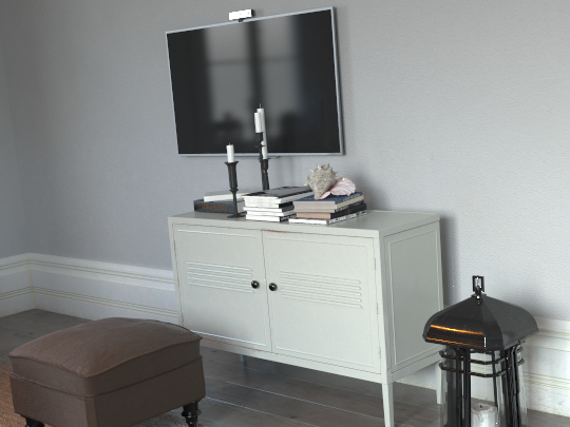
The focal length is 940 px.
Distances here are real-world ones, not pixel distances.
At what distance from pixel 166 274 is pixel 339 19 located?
5.74ft

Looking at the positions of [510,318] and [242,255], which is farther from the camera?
[242,255]

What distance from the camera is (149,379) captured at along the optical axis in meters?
3.30

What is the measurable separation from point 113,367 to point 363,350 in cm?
92

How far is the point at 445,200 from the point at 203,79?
1409 mm

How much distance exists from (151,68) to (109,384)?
6.87 ft

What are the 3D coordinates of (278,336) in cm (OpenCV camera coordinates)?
(-3, 49, 373)

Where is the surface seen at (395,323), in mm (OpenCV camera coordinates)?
(400, 399, 3396)

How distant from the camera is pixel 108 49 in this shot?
16.4 feet

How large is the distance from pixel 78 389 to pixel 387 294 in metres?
1.14

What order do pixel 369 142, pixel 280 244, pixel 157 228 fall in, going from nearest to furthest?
pixel 280 244, pixel 369 142, pixel 157 228

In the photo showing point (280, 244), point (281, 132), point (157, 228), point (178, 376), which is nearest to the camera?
point (178, 376)

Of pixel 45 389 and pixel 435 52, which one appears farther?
pixel 435 52

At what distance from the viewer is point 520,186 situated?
3479mm

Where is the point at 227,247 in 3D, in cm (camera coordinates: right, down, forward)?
(-24, 14, 384)

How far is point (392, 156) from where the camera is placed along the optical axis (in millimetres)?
3854

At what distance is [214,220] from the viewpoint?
3.87 metres

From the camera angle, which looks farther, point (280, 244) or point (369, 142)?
point (369, 142)

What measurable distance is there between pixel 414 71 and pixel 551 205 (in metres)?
0.76

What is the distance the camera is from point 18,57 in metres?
5.60

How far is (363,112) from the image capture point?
3916 millimetres

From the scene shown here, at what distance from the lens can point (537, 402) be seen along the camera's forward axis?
11.6ft

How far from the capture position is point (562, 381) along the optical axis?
3442 millimetres
